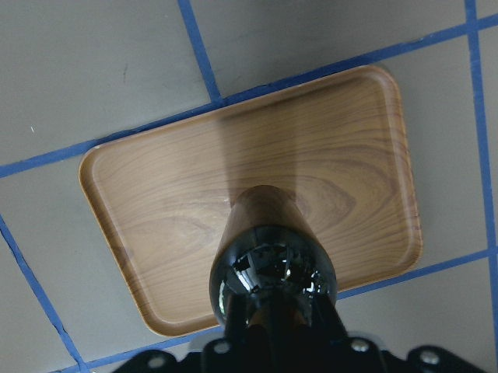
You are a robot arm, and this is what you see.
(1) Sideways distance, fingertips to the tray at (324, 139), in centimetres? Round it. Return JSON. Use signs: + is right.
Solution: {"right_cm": 6}
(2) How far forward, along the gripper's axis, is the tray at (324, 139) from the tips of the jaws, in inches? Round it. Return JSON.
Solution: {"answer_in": 8}
